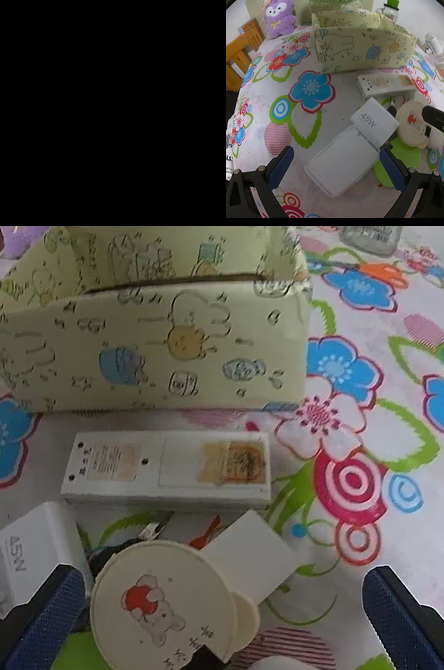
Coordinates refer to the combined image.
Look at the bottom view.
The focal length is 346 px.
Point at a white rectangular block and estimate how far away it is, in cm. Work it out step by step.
Position in the image: (256, 550)
Edge pixels: (224, 530), (277, 587)
Size in the image = √((277 − 224)² + (587 − 530)²) = 78 px
Real size ≈ 3.9 cm
Distance = focal length × real size / size in the image = 346 × 3.9 / 78 = 17.3 cm
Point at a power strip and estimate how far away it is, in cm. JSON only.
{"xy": [168, 470], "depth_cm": 19.0}
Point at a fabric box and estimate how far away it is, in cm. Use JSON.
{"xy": [158, 351], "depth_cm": 17.7}
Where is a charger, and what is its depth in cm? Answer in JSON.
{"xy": [39, 550], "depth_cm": 16.1}
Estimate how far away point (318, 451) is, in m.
0.217
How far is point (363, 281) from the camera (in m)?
0.316
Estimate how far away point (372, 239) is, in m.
0.332
